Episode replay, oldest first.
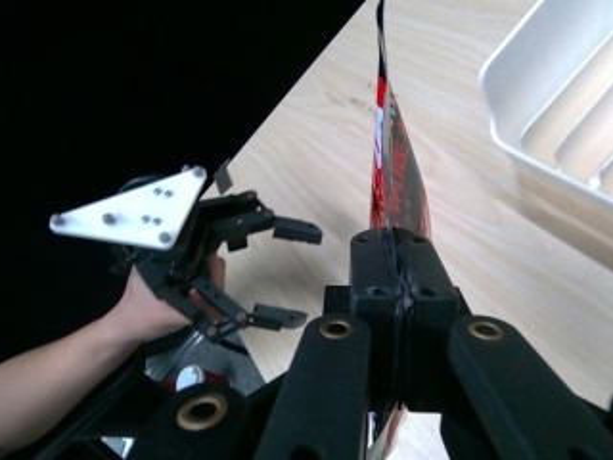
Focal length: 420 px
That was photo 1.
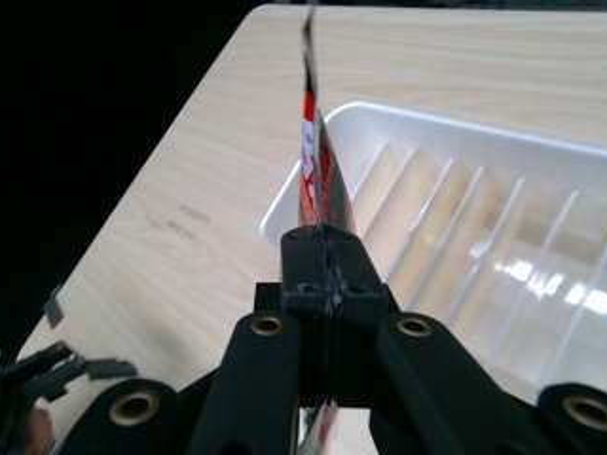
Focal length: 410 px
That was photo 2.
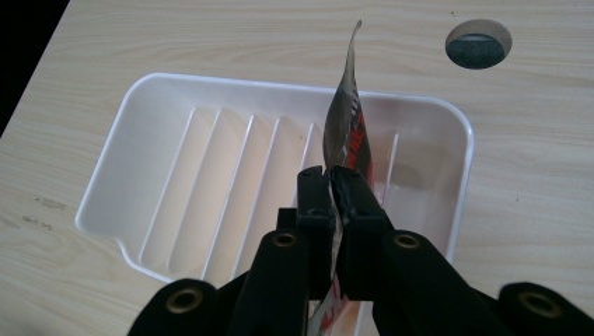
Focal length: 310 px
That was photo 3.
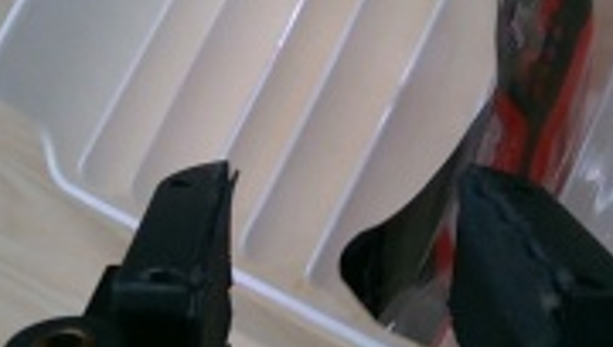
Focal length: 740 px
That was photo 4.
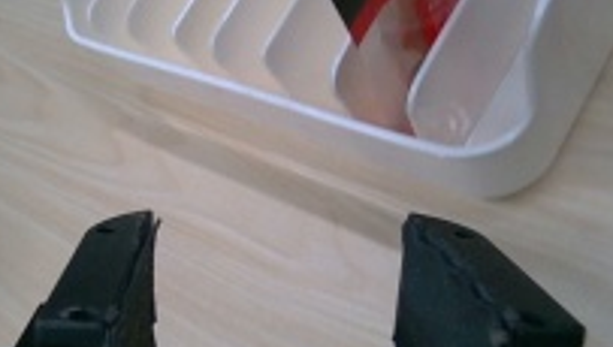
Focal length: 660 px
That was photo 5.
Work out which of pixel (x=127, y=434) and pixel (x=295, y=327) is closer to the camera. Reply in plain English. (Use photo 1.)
Looking at pixel (x=127, y=434) and pixel (x=295, y=327), the camera sits closer to pixel (x=295, y=327).
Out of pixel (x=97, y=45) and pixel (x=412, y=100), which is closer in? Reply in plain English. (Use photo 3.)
Between pixel (x=97, y=45) and pixel (x=412, y=100), the one that comes first in depth is pixel (x=412, y=100).
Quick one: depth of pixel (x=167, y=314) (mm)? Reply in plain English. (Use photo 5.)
Looking through the camera, pixel (x=167, y=314) is about 271 millimetres away.
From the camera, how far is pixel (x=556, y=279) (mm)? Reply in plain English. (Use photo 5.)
Along the camera's viewing axis, pixel (x=556, y=279) is 220 millimetres out.
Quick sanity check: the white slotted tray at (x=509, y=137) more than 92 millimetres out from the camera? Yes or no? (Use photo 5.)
Yes.
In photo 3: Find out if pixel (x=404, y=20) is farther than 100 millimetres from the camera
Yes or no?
Yes.
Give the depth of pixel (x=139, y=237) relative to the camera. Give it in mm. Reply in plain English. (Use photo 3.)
The picture puts pixel (x=139, y=237) at a depth of 243 millimetres.
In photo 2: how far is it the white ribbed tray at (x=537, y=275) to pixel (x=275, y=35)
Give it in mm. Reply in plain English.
The actual distance between the white ribbed tray at (x=537, y=275) and pixel (x=275, y=35) is close to 428 millimetres.
